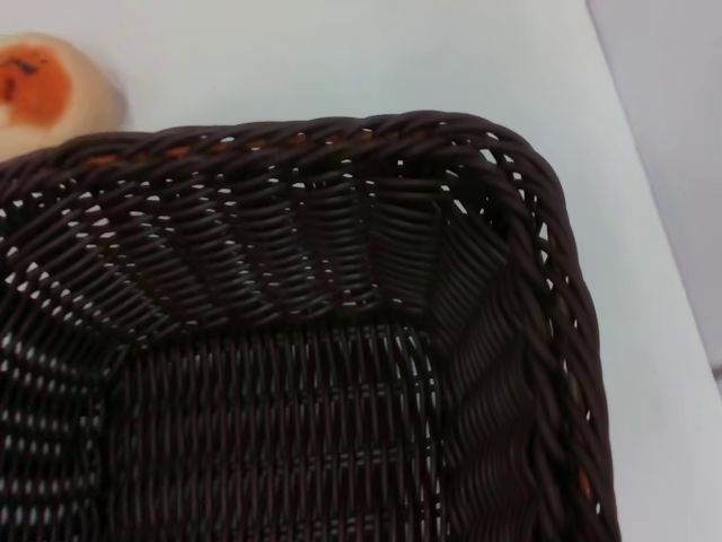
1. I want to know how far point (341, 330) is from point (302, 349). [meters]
The segment joining point (341, 330) and point (302, 349) has a length of 0.020 m.
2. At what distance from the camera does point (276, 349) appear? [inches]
The z-distance from the camera to point (276, 349) is 12.7 in.
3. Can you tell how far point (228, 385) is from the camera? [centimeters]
From the lens, point (228, 385) is about 31.7 cm away.
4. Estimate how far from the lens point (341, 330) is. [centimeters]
The distance from the camera to point (341, 330) is 32.6 cm.
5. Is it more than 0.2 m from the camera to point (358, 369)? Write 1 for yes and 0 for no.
1
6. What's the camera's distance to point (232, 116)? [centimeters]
From the viewpoint of this photo, point (232, 116) is 35.5 cm away.
